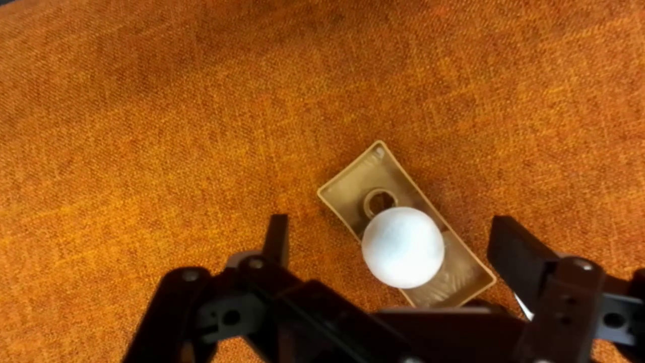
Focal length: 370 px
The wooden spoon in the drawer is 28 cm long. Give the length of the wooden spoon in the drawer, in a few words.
28 cm
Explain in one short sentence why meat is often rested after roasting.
Resting lets the juices settle back into the meat so it stays moist when cut.
As seen in the photo, which lies farther from the camera: the smooth white ball located at (403,247) or point (265,104)?
point (265,104)
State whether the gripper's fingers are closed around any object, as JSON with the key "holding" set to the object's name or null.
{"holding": null}
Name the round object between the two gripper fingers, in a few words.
A white ball
Point (423,40): less than 10 cm from camera? (yes/no)
No
Give me the range from the camera to the shallow tan rectangular tray located at (453,277). Give it in cm.
18.7
How far does point (503,338) lie from the point of view of this shot in cm?
8.7
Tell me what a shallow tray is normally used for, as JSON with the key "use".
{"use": "holding or carrying small items"}
